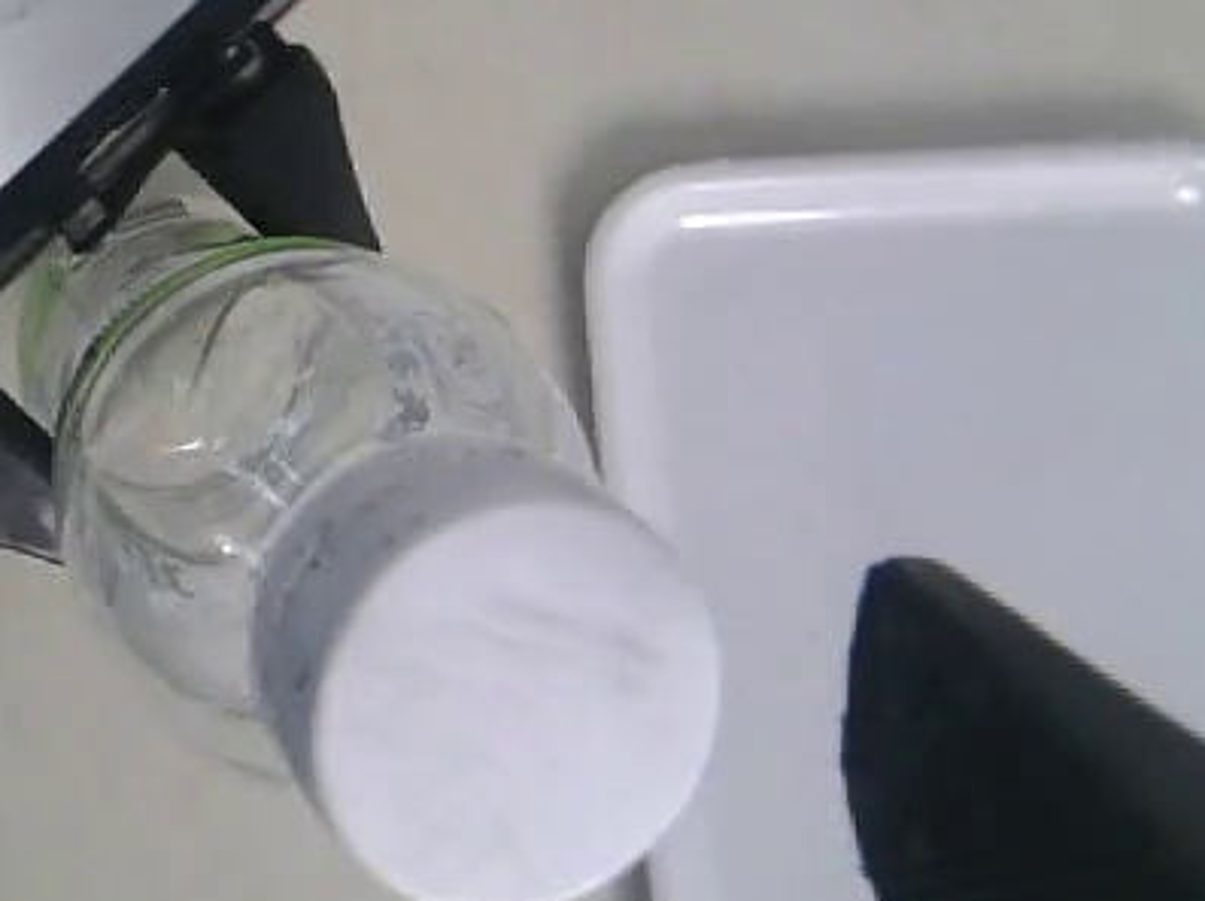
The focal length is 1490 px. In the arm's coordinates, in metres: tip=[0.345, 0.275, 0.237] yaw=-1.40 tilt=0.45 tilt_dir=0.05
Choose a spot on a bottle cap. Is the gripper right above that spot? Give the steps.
Bottle cap: at (481, 690)
Spot straight below the gripper: (396, 664)
Gap right in the picture ≈ 0.008 m
Gap up in the picture ≈ -0.002 m
Picture right, in the arm's axes = (cos(yaw), sin(yaw)) = (cos(-1.40), sin(-1.40)) = (0.170, -0.985)
Picture up, in the arm's axes = (-sin(yaw), cos(yaw)) = (0.985, 0.170)
Move = gap right × picture right + gap up × picture up = 0.008 × (0.170, -0.985) + (-0.002) × (0.985, 0.170) = (-0.001, -0.008) m
Goal = tip + move = (0.345, 0.275) + (-0.001, -0.008) = (0.344, 0.267) m
Length of the move = √((-0.001)² + (-0.008)²) = 0.008 m
Lined up (within 0.02 m)? 0.008 < 0.02, so yes
